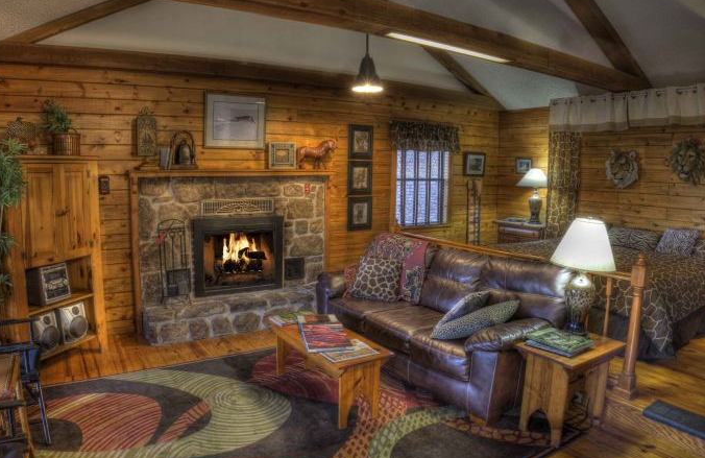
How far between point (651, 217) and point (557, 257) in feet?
11.7

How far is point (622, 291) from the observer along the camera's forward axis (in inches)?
161

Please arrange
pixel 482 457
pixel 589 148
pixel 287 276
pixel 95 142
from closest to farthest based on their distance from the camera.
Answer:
pixel 482 457 < pixel 95 142 < pixel 287 276 < pixel 589 148

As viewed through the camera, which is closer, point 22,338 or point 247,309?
point 22,338

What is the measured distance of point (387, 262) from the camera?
427 cm

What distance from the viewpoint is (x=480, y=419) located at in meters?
3.05

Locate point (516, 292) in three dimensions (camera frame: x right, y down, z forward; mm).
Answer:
(1160, 450, 3573)

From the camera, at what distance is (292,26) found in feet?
16.7

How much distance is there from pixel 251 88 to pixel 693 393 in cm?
453

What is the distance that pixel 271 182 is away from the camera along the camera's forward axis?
516 centimetres

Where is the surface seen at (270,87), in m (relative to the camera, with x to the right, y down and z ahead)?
(-0.86, -1.48, 5.17)

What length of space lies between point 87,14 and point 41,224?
1761 mm

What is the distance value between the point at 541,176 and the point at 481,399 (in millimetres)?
4432

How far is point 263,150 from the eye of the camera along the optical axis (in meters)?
5.19

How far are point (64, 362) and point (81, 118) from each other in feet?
6.72

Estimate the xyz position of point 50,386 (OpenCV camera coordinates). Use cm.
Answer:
(-216, 112, 351)

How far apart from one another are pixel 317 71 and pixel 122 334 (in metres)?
3.27

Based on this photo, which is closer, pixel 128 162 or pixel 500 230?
pixel 128 162

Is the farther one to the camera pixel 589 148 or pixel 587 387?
pixel 589 148

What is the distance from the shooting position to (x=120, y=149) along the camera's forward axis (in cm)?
443

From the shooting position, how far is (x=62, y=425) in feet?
9.85

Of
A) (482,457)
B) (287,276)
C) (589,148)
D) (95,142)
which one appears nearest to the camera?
(482,457)

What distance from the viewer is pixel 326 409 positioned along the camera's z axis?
325cm
